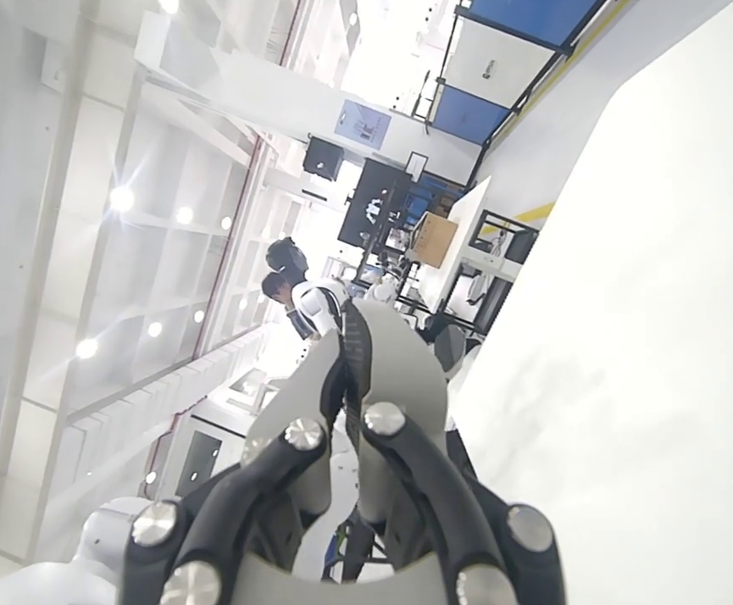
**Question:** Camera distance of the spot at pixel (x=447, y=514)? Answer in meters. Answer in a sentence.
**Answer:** The photo places the spot at pixel (x=447, y=514) at a depth of 0.07 m.

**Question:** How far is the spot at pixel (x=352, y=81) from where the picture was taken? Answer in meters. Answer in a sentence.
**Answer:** Seen from the camera, the spot at pixel (x=352, y=81) lies at a depth of 5.42 m.

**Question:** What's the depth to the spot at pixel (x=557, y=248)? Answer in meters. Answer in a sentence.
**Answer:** Along the camera's viewing axis, the spot at pixel (x=557, y=248) is 0.57 m out.

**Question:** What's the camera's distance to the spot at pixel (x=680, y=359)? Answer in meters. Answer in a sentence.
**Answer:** From the viewpoint of this photo, the spot at pixel (x=680, y=359) is 0.28 m away.

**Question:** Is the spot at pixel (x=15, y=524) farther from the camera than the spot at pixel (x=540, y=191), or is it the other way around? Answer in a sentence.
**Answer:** For the spot at pixel (x=15, y=524) versus the spot at pixel (x=540, y=191), the deeper object is the spot at pixel (x=15, y=524).

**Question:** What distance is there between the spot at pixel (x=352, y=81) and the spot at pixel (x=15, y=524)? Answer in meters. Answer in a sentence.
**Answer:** The segment joining the spot at pixel (x=352, y=81) and the spot at pixel (x=15, y=524) has a length of 6.42 m.

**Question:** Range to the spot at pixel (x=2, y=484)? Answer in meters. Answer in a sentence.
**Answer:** The estimated depth of the spot at pixel (x=2, y=484) from the camera is 3.39 m.

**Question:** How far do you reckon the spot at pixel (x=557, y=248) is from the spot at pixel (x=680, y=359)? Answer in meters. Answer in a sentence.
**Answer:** Going straight from the spot at pixel (x=557, y=248) to the spot at pixel (x=680, y=359) covers 0.32 m.

